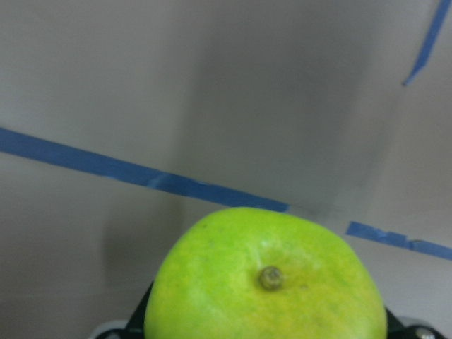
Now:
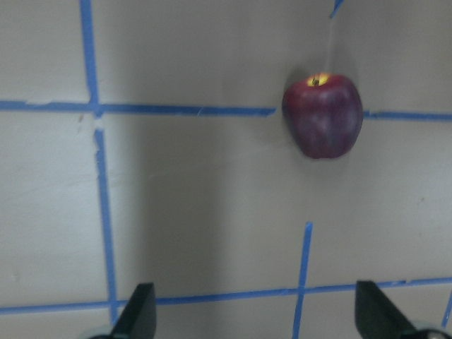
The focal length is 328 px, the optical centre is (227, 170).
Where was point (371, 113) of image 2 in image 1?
[408, 242]
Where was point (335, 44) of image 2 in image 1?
[393, 130]
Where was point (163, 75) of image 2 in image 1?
[100, 92]
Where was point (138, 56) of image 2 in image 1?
[53, 34]
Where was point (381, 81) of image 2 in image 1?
[431, 199]
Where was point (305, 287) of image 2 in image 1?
out of view
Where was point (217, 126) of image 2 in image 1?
[182, 216]
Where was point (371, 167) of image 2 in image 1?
hidden
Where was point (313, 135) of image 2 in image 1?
hidden
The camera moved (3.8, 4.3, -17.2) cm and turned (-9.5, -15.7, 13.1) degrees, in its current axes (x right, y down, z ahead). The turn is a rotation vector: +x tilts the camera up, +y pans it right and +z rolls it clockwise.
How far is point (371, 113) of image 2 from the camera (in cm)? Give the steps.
Match in image 1: (408, 242)
Lens distortion: small
With the camera's turn undone = (408, 242) rotated by (9.5, 15.7, -13.1) degrees = (555, 133)
Disparity in x = 555 - 371 = 184 px
Pixels from centre = 555 - 227 = 328 px
Depth = (focal length * move right - pixels from centre * move ahead) / disparity = (328 * 3.8 - 328 * (-17.2)) / 184 = (1246.4 - (-5641.6)) / 184 = 6888 / 184 = 37.4 cm
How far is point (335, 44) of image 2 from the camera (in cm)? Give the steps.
Match in image 1: (393, 130)
Lens distortion: small
With the camera's turn undone = (393, 130) rotated by (9.5, 15.7, -13.1) degrees = (515, -1)
Disparity in x = 515 - 335 = 180 px
Pixels from centre = 515 - 227 = 288 px
Depth = (focal length * move right - pixels from centre * move ahead) / disparity = (328 * 3.8 - 288 * (-17.2)) / 180 = (1246.4 - (-4953.6)) / 180 = 6200 / 180 = 34.4 cm
